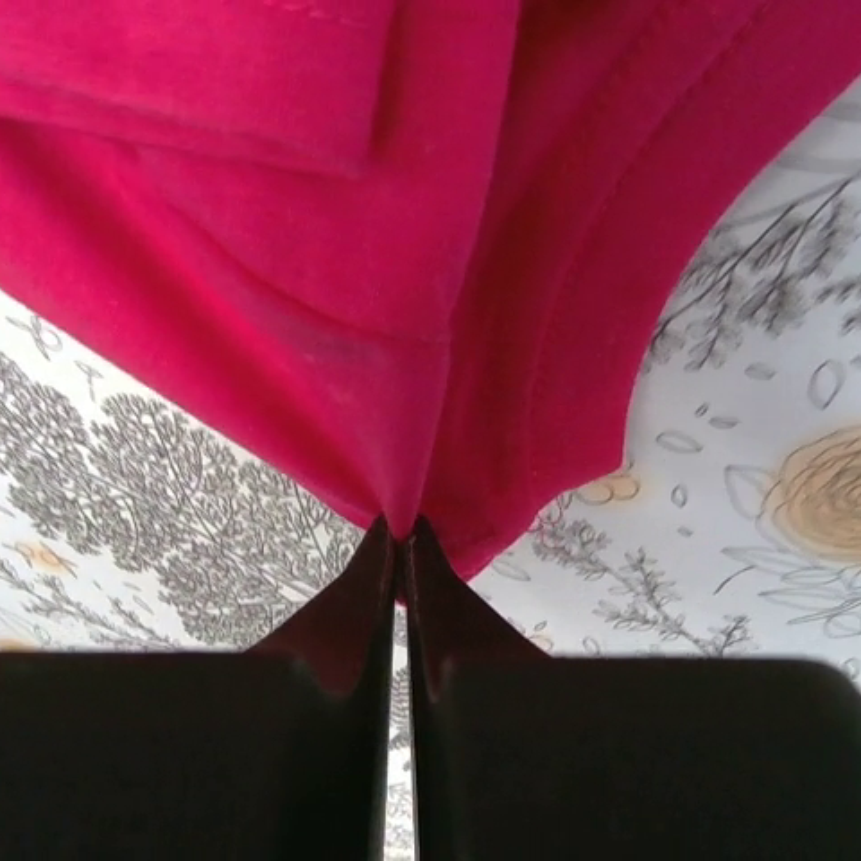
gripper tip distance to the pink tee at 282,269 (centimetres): 6
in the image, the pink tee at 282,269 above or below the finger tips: above
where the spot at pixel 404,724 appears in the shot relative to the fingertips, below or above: below
